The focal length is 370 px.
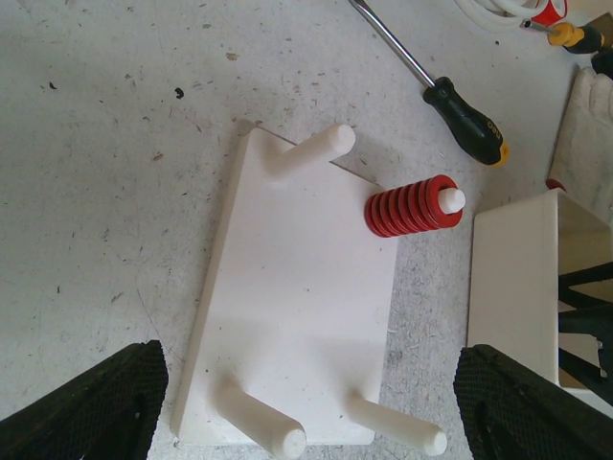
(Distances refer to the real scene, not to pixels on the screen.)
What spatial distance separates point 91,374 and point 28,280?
104 millimetres

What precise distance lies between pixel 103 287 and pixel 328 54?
204 millimetres

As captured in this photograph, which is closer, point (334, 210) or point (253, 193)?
point (253, 193)

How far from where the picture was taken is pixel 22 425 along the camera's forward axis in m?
0.058

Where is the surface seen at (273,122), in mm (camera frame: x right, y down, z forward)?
(-24, -68, 226)

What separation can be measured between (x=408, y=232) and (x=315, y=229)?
56mm

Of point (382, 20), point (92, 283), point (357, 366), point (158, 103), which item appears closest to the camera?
point (92, 283)

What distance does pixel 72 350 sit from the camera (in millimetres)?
155

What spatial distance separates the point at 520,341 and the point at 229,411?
22.1 centimetres

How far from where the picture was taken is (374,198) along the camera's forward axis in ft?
0.776

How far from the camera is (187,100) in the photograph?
0.197 m

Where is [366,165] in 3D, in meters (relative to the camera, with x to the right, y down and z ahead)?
(0.038, -0.049, 0.267)

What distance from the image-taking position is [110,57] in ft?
0.583

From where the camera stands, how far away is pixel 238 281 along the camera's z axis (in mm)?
186

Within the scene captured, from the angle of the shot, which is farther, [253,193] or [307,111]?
[307,111]

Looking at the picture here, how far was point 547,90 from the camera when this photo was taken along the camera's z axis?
1.510 ft

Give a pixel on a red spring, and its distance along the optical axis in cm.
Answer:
(411, 207), 20.9 cm

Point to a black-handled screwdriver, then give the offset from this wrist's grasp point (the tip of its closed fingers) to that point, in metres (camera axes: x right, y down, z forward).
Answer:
(451, 95), offset (0.113, -0.148, 0.209)

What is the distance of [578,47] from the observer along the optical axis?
1.617ft
